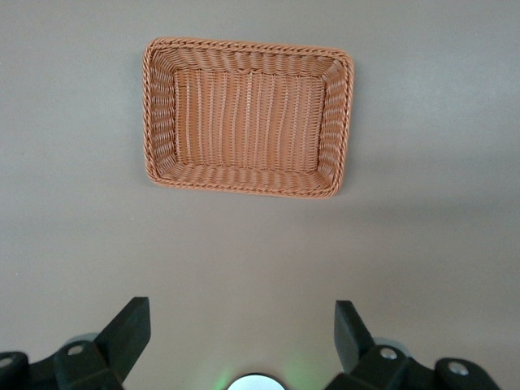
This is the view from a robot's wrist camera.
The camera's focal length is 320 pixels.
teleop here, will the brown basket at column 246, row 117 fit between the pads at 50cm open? yes
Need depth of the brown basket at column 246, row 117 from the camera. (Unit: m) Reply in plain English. The brown basket at column 246, row 117 has a depth from the camera of 0.585m.
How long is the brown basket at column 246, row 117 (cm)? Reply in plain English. Based on the photo, the length of the brown basket at column 246, row 117 is estimated at 34.4cm.
